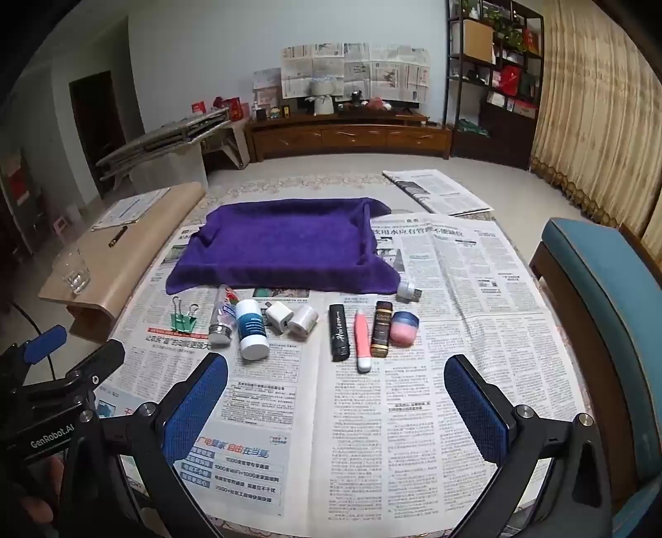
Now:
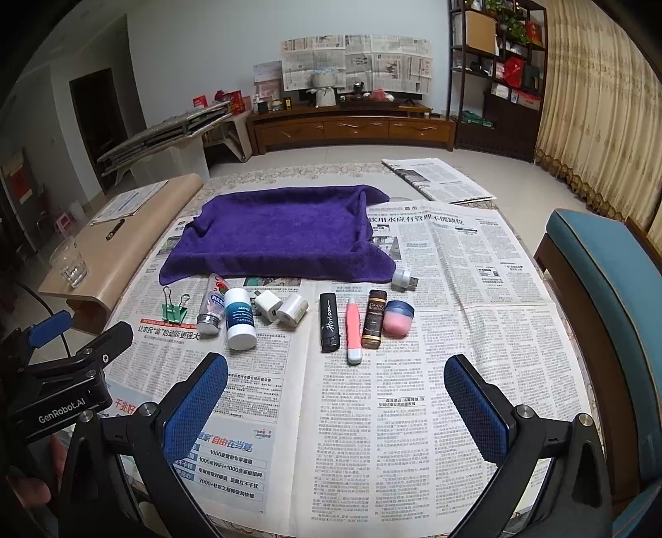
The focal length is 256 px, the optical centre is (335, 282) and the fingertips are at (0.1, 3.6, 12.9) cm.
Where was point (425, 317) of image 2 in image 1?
[429, 326]
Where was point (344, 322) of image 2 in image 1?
[353, 332]
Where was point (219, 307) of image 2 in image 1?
[230, 318]
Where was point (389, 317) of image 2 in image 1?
[396, 327]
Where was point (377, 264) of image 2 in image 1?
[382, 276]
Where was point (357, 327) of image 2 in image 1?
[366, 337]
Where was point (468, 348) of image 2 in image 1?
[470, 355]
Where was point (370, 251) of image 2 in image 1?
[375, 263]
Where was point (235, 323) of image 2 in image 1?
[248, 334]
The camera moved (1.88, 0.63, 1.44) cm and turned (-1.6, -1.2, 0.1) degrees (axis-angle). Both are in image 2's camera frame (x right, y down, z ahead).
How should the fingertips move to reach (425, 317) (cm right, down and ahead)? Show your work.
Same point in image 1: (429, 326)
Lens distortion: too large to triangulate
Depth by eye ~ 30.7 cm
Right of the camera ~ 11.4 cm
Down from the camera ~ 4.3 cm
From the fingertips = (right, down, depth) - fingertips = (11.4, 4.3, 30.7) - (0.1, 3.6, 12.9) = (11.3, 0.7, 17.8) cm
Between the fingers? no
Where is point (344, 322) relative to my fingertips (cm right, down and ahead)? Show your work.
Same point in image 1: (353, 332)
Lens distortion: too large to triangulate
Depth by eye ~ 31.1 cm
Right of the camera = (x - centre x) * depth / focal length = (344 - 335) * 31.1 / 256 = 1.1 cm
Down from the camera = (y - centre y) * depth / focal length = (322 - 282) * 31.1 / 256 = 4.9 cm
From the fingertips = (right, down, depth) - fingertips = (1.1, 4.9, 31.1) - (0.1, 3.6, 12.9) = (1.0, 1.3, 18.2) cm
Between the fingers? no
